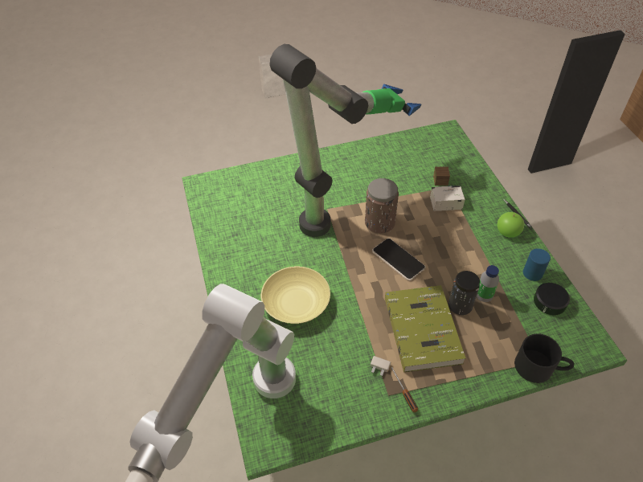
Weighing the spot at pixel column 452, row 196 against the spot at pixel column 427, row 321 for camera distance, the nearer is the spot at pixel column 427, row 321.
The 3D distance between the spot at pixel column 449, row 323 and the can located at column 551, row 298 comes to 0.28 meters.
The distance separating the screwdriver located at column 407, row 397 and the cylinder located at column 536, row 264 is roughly 0.51 meters.
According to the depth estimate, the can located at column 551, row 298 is 1.54 meters from the camera.
